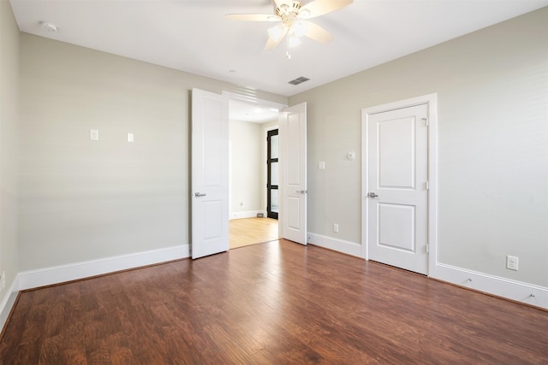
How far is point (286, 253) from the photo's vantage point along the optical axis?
3963 mm

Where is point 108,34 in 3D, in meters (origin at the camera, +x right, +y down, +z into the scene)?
(-1.75, -1.57, 2.74)

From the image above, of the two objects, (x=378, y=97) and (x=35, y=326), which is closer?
(x=35, y=326)

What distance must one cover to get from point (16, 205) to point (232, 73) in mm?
2912

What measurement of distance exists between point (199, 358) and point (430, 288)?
238 cm

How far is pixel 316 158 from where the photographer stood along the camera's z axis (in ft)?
14.5

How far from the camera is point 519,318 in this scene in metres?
2.15

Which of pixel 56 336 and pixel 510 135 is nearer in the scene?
pixel 56 336

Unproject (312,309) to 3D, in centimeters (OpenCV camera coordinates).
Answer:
(34, 112, 229)

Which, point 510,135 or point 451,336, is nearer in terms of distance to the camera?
point 451,336

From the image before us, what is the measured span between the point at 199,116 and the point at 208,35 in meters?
1.19

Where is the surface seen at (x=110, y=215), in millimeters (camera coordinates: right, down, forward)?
(-1980, 405, 3143)

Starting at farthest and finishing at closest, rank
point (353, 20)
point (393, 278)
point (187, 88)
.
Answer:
point (187, 88) > point (393, 278) > point (353, 20)

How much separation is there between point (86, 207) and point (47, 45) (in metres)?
1.80

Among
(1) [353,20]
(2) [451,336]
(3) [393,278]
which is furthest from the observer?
(3) [393,278]

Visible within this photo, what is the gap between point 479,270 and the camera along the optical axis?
8.77 ft

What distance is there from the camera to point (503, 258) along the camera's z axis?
2.54m

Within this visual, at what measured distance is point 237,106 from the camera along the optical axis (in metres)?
5.79

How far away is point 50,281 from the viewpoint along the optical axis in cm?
278

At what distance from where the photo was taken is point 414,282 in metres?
2.89

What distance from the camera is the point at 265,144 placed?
7.72m

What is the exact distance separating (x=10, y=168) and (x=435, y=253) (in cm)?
438

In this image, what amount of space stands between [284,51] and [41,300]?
3620 mm
